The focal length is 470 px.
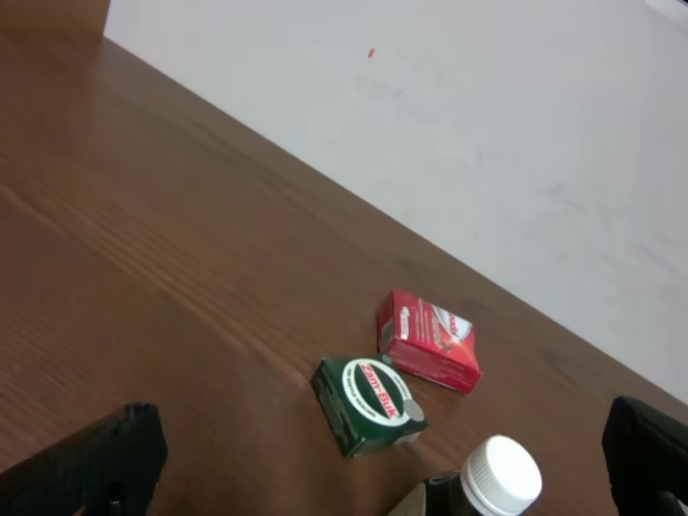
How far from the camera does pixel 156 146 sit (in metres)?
0.50

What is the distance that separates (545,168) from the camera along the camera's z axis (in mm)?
546

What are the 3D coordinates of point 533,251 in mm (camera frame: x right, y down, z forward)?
(248, -8, 590)

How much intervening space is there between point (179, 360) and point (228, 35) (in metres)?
0.47

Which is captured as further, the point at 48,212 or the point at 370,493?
the point at 48,212

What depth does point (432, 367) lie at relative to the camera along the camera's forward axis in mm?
380

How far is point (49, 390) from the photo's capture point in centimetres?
25.2

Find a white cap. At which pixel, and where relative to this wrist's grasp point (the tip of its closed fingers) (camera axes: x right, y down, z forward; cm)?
(499, 478), offset (5.9, 5.7, 9.2)

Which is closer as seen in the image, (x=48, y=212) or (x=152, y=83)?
(x=48, y=212)

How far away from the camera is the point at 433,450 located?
33.5 centimetres

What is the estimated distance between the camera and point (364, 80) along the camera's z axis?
0.58 metres

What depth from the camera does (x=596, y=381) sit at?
0.53m

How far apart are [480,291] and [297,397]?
1.109 feet

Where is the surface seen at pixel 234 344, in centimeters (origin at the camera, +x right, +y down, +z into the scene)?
(-7.7, 6.1, 33.4)

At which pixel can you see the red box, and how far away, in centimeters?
(430, 341), 37.7 centimeters

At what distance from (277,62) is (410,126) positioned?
193mm

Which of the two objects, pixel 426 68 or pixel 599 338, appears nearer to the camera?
pixel 426 68

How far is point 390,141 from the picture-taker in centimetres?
59.7

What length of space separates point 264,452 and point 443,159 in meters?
0.42
